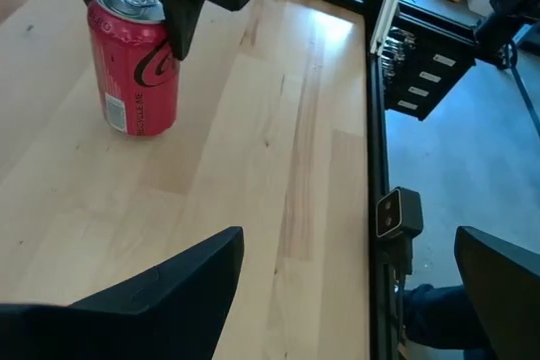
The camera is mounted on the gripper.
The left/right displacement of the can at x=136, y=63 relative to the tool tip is 6 inches left.
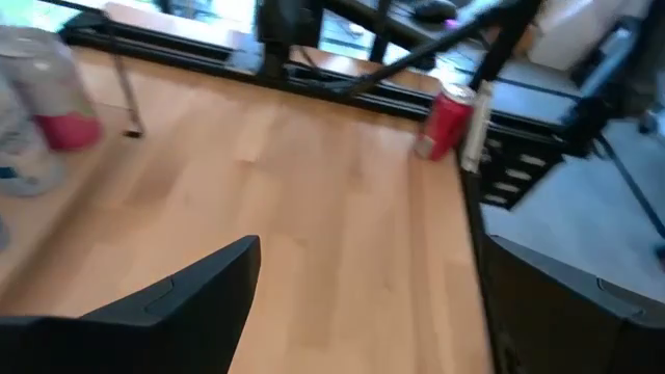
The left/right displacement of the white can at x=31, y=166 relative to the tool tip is 12 inches left.
